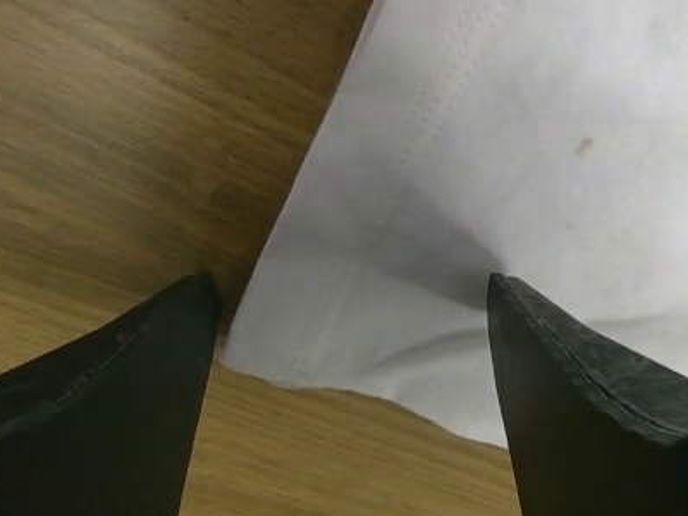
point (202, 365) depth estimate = 142 millimeters
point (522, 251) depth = 149 millimeters
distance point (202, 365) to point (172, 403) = 19 millimeters
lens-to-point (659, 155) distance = 137 millimeters
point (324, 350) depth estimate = 161 millimeters
